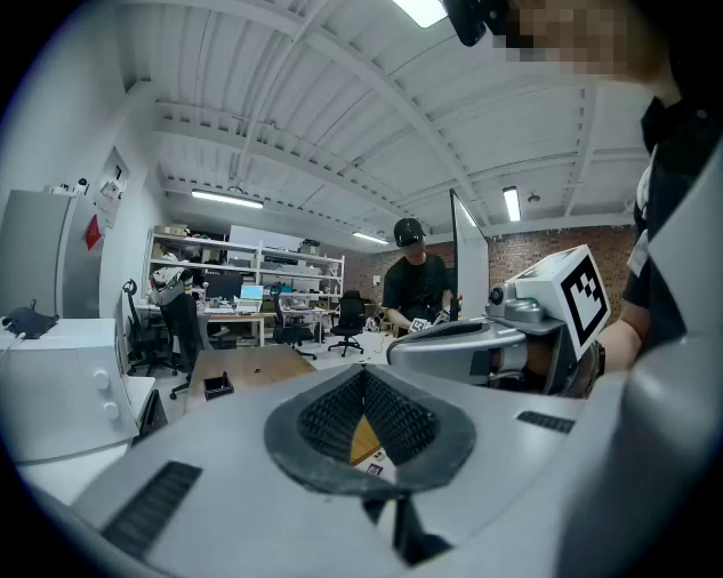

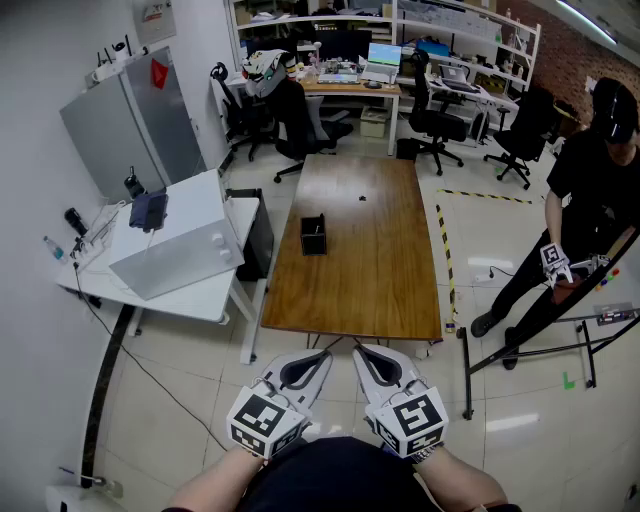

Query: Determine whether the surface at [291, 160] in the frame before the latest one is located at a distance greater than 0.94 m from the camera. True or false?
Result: True.
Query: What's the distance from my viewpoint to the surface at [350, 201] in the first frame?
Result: 3.31 m.
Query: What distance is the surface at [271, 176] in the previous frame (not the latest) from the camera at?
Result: 2.36 m.
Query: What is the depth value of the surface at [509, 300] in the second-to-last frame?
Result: 0.13 m.
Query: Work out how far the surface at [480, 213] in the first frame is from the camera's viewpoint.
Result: 2.84 m.
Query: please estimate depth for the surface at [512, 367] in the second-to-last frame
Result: 0.10 m.
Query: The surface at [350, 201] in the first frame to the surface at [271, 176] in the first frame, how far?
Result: 1.58 m.
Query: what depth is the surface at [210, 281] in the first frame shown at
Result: 2.15 m.
